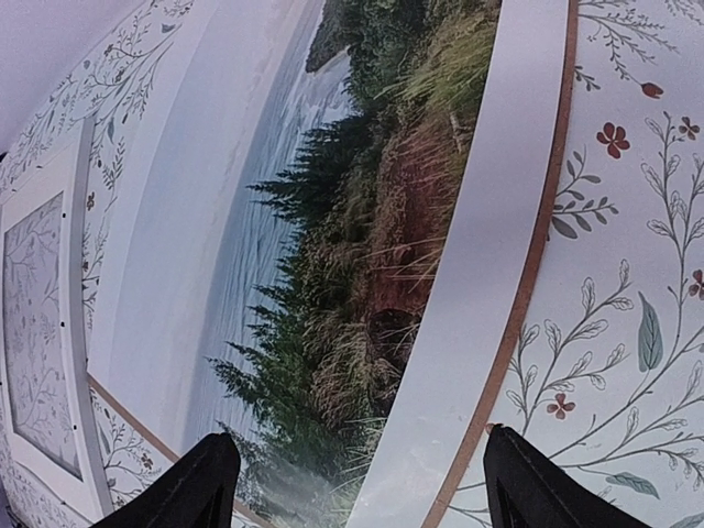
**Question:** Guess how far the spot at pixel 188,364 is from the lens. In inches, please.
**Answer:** 8.6 in or so.

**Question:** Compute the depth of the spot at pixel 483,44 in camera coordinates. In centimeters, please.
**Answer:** Close to 16.4 cm.

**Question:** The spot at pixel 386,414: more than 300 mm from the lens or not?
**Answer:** no

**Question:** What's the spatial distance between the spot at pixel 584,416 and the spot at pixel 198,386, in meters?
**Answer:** I'd say 0.216 m.

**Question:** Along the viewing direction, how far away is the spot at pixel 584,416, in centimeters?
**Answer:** It's 13.5 cm away.

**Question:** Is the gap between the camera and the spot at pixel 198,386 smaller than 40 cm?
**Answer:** yes

